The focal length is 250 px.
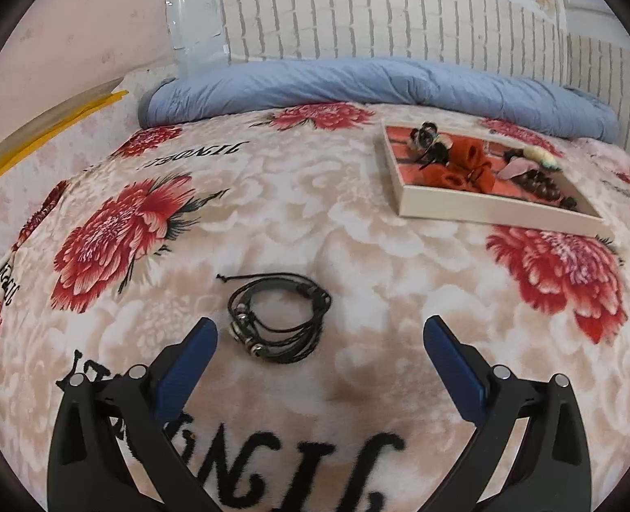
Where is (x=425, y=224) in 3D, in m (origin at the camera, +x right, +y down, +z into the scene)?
(0.104, -0.029, 0.220)

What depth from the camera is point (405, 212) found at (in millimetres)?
226

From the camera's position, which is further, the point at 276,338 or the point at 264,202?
the point at 264,202

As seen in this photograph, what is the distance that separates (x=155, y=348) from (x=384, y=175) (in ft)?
0.974

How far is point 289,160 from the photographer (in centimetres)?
33.7

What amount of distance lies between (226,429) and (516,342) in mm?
195

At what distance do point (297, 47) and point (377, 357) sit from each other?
3.871 feet

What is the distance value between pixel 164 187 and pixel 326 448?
0.379 meters

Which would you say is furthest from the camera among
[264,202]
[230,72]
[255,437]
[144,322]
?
[230,72]

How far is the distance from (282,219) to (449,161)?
199 mm

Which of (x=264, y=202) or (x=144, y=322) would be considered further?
(x=264, y=202)

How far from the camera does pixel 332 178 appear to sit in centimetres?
28.4

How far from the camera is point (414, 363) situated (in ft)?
0.436

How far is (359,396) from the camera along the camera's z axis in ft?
0.403

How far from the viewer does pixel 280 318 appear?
0.530ft

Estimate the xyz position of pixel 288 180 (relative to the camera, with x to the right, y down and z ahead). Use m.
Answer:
(-0.032, -0.091, 0.295)

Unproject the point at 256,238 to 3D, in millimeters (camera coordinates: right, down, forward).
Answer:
(-52, -16, 221)

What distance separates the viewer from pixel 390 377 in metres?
0.129

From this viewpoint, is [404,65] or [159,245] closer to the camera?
[159,245]

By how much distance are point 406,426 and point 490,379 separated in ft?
0.226

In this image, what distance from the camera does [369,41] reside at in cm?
76.3

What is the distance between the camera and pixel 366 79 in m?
0.571

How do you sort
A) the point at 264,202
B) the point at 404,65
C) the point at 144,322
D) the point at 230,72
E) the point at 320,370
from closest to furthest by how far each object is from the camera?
the point at 320,370, the point at 144,322, the point at 264,202, the point at 404,65, the point at 230,72
